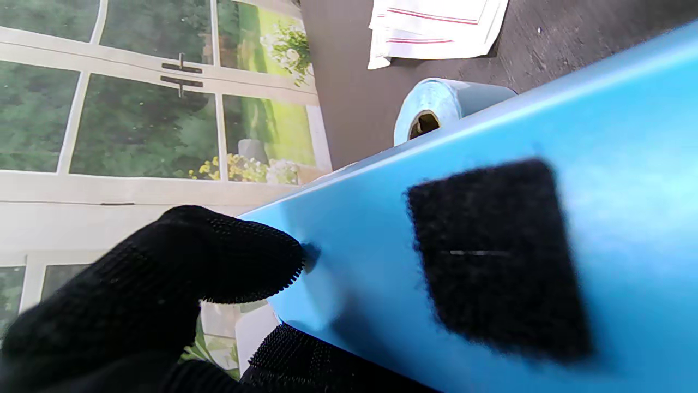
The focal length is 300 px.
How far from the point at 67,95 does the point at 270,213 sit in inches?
22.03

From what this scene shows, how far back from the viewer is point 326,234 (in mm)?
87

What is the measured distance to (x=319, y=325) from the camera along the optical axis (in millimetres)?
103

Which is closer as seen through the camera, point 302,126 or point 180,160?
point 180,160

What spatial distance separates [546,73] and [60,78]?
65.5 centimetres

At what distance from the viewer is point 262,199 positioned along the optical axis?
51.2 cm

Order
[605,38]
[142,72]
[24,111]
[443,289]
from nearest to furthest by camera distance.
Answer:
[443,289] < [605,38] < [24,111] < [142,72]

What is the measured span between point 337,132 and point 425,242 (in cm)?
53.4

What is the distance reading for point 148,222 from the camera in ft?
1.365

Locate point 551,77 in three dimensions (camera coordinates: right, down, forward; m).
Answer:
(0.140, -0.087, 0.196)

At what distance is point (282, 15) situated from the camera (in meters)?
0.783

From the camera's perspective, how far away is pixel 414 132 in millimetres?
246

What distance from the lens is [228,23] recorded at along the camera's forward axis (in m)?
0.690

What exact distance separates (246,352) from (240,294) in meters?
0.387

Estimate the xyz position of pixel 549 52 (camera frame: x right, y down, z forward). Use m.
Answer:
(0.139, -0.104, 0.196)

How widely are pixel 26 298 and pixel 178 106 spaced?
0.354 m

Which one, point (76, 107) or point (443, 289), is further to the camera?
point (76, 107)

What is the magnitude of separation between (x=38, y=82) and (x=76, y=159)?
159 millimetres

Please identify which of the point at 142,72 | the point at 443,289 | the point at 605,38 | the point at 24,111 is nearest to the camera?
the point at 443,289

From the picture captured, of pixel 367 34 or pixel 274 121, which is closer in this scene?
pixel 367 34

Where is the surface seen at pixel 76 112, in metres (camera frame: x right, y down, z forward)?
(-0.405, -0.148, 0.451)

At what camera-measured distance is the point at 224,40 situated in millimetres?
657

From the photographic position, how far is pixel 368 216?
73 millimetres
